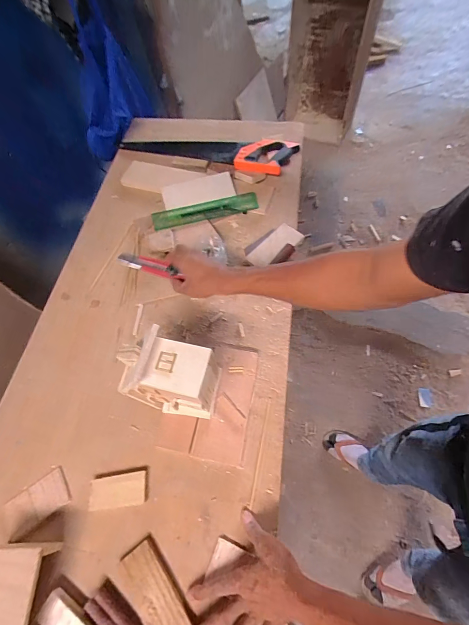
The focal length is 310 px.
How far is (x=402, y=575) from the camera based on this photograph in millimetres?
990

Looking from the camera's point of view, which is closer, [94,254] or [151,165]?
[94,254]

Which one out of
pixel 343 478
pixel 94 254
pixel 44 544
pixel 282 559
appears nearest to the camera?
pixel 282 559

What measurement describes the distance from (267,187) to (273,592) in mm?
774

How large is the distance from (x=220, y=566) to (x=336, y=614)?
7.61 inches

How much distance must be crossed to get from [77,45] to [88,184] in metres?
0.356

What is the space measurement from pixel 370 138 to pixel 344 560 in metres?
2.165

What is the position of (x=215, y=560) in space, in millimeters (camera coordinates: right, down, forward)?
(-28, 362, 459)

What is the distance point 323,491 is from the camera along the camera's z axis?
3.878 ft

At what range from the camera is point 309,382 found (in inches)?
53.45

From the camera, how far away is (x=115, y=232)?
79.6 centimetres

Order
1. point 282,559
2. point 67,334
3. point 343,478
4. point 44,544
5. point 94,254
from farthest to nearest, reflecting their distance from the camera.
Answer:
point 343,478
point 94,254
point 67,334
point 44,544
point 282,559

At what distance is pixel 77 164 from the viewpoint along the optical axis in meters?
0.951

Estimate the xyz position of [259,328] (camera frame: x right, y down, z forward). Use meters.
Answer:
(0.051, 0.032, 0.632)

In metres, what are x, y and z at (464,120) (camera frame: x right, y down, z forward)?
(1.407, -1.173, 1.925)

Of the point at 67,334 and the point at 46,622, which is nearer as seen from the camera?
the point at 46,622

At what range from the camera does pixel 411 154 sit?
1.872m

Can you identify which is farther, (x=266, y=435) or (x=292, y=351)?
(x=292, y=351)

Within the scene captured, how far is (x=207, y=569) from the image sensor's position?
0.455 metres

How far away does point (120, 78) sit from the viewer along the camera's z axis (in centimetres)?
83.9

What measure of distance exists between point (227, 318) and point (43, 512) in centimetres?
44.3

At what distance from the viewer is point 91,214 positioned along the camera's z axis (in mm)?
787

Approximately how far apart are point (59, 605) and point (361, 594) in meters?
0.992
